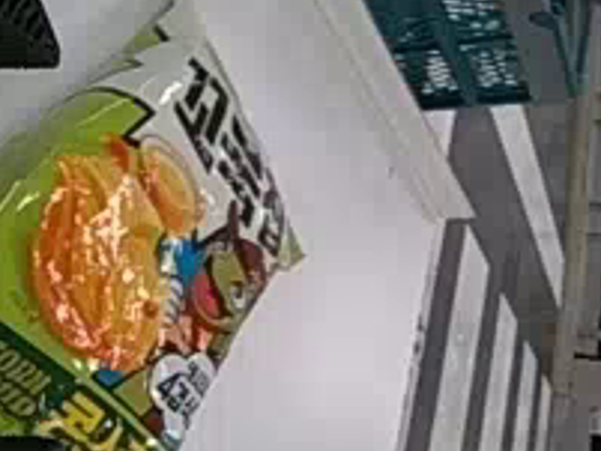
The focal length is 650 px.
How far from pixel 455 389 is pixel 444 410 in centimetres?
20.4

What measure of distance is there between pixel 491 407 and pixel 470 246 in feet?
3.940

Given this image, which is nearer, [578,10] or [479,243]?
[578,10]

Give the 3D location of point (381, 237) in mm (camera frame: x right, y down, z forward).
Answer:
(74, 11, 597)

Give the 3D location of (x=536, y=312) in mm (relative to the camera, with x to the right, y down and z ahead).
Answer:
(1959, 722, 5360)

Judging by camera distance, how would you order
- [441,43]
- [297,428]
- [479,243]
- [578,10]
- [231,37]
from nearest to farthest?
1. [231,37]
2. [297,428]
3. [441,43]
4. [578,10]
5. [479,243]

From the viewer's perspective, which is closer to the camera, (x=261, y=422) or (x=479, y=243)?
(x=261, y=422)

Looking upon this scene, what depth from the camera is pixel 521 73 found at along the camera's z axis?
560 millimetres

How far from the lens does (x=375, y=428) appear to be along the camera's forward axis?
0.587m

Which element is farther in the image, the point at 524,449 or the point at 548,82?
the point at 524,449

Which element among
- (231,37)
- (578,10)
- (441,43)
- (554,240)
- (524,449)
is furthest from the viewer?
(554,240)

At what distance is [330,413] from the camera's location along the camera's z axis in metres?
0.515

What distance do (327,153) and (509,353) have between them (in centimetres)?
432.8

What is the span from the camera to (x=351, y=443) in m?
0.546

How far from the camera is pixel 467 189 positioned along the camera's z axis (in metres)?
3.561

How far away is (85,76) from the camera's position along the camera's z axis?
30.4cm

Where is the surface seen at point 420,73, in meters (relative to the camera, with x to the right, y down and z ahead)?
(0.111, -0.141, 0.609)

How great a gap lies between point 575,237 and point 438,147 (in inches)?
263.10

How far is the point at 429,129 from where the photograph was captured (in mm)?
589

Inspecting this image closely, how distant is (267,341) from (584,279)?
721.4 cm

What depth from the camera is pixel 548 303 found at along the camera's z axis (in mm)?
5835

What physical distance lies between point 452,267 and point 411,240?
9.078ft

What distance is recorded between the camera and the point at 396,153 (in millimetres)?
619
